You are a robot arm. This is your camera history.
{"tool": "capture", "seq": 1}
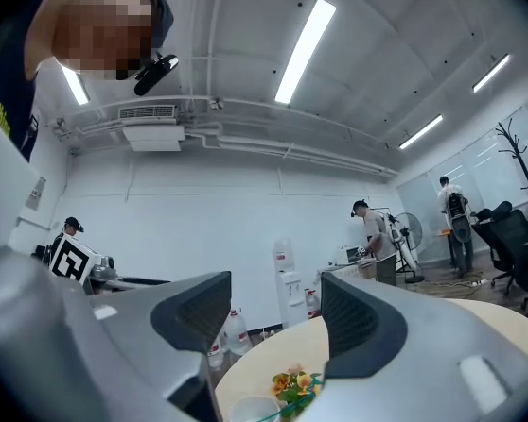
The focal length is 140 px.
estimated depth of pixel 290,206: 2.51 m.
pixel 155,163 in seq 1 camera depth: 2.17 m.
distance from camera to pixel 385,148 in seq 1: 3.30 m.
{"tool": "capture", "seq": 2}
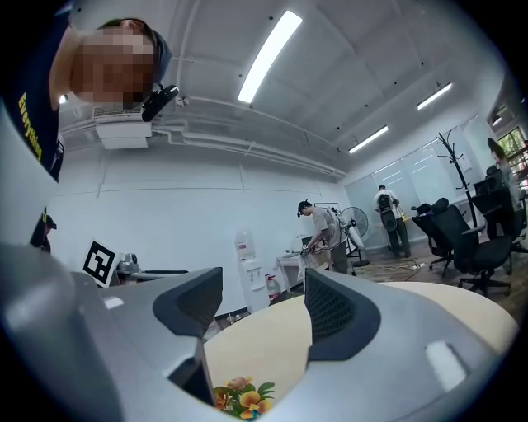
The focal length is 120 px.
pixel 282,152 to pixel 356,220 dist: 2.40 m.
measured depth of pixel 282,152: 2.43 m.
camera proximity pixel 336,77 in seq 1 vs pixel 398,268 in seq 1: Pixel 336,77 in seq 1.
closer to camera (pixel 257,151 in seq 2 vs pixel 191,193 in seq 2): Pixel 191,193 in seq 2.
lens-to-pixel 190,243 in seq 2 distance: 1.70 m.
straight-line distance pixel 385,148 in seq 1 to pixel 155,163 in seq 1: 5.87 m.
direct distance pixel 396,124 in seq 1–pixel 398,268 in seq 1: 3.71 m.
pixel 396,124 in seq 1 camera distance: 2.33 m.
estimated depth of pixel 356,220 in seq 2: 2.68 m.
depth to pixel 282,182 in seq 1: 2.64 m.
